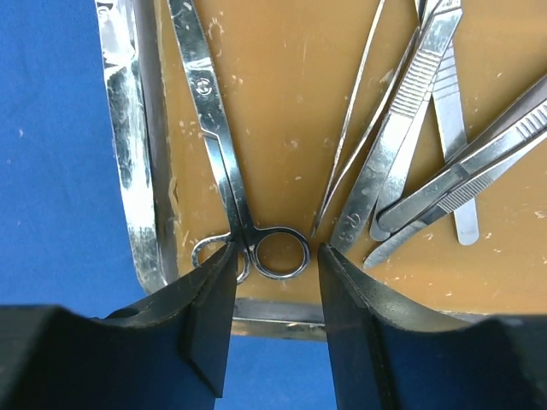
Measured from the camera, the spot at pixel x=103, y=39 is 107 mm away.
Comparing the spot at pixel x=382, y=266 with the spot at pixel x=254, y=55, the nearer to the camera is the spot at pixel x=254, y=55.
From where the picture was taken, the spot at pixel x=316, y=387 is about 189 mm away.
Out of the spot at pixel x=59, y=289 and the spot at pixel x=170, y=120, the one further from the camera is the spot at pixel x=59, y=289.
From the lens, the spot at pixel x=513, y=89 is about 117 mm away.
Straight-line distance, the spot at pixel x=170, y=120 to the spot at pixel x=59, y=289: 109 mm.
